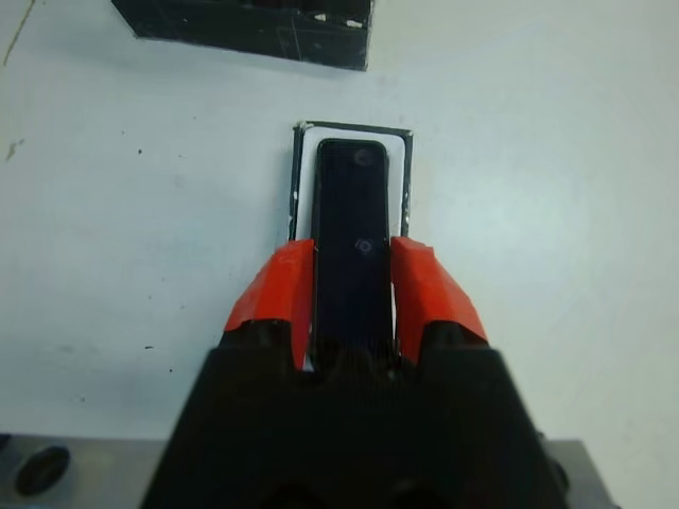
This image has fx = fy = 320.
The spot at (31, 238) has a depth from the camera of 13.8 cm.
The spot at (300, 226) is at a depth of 12.2 cm.
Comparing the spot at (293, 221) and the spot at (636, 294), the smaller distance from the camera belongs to the spot at (293, 221).
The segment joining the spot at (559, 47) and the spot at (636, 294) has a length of 13.3 cm.
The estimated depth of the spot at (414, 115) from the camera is 15.4 cm.
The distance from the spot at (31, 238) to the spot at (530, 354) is 23.5 cm.
